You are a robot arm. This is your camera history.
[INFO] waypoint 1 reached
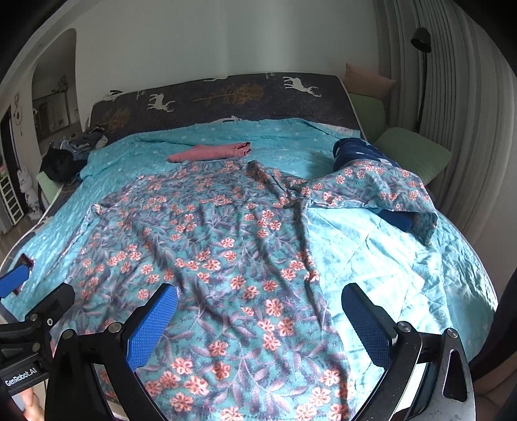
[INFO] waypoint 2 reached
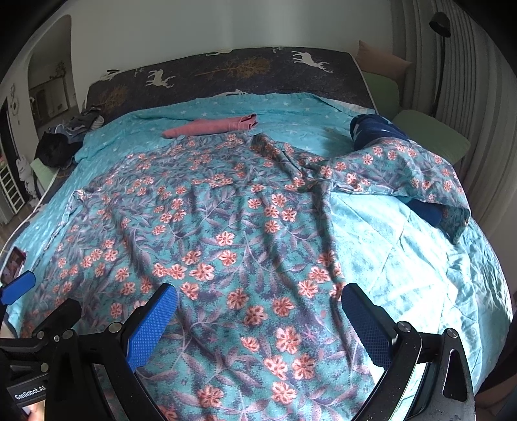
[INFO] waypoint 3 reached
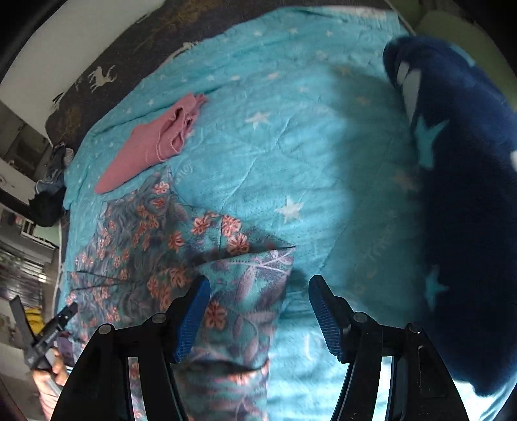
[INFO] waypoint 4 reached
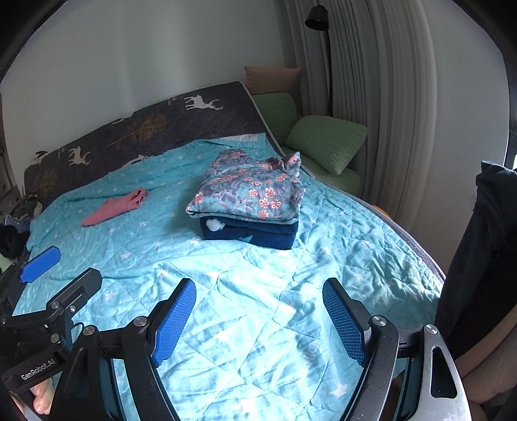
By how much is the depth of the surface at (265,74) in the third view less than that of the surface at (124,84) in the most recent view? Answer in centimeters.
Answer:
61.7
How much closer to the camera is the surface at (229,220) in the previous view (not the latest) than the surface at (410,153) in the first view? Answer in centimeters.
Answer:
61.2
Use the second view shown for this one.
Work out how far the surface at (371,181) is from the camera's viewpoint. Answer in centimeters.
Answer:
28.2
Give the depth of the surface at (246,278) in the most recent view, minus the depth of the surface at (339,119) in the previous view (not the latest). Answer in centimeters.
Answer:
15.4
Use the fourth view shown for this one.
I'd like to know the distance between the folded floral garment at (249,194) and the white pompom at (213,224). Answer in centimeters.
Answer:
8.4
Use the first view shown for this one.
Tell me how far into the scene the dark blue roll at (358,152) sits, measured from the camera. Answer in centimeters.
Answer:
42.8
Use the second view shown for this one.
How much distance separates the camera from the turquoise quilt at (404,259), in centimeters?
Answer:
19.1
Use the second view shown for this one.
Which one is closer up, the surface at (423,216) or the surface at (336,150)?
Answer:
surface at (423,216)
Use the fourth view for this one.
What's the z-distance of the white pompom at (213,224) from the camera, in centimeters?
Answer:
35.2
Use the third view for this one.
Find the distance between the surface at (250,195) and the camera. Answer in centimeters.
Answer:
16.4
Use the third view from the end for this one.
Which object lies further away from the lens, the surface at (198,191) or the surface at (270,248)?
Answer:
surface at (198,191)
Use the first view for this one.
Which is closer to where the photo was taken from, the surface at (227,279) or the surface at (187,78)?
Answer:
surface at (227,279)
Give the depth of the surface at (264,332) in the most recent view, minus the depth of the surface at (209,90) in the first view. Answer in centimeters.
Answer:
-82.2
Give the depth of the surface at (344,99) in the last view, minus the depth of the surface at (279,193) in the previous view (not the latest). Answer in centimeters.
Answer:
71.0
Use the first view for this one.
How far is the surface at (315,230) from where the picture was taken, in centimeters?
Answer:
29.8
